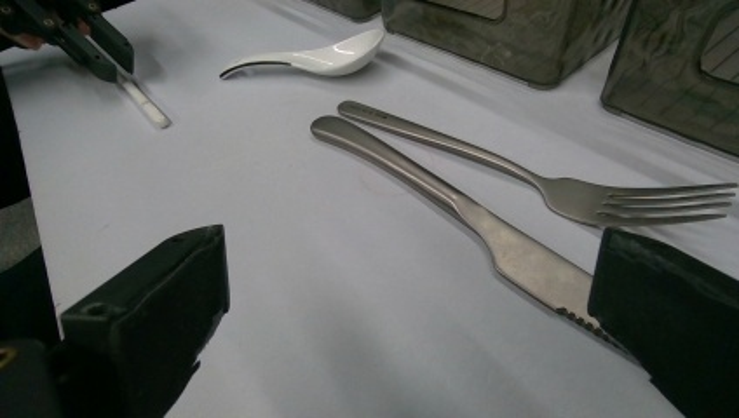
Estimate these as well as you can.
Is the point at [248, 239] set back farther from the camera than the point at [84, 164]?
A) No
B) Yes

A) No

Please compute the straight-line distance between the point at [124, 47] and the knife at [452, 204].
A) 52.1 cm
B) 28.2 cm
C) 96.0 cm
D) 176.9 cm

B) 28.2 cm

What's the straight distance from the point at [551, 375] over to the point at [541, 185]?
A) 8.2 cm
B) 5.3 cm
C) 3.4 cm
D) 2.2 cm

A) 8.2 cm

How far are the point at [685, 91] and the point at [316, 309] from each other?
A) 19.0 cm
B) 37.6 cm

A) 19.0 cm

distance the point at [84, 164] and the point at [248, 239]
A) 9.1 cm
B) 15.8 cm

B) 15.8 cm

